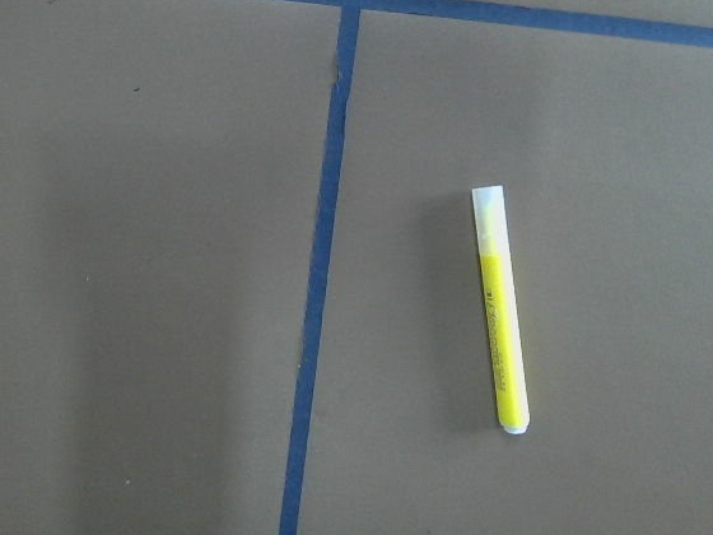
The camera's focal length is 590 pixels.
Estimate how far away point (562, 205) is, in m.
0.317
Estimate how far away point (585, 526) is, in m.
0.328
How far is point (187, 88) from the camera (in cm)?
31.7
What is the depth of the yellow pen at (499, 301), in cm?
32.0
